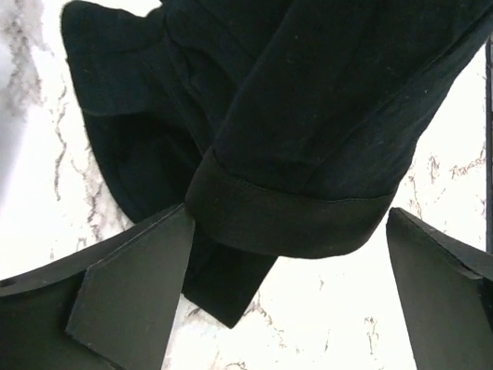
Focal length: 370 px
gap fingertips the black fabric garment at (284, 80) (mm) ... 66
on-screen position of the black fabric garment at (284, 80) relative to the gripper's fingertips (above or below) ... above
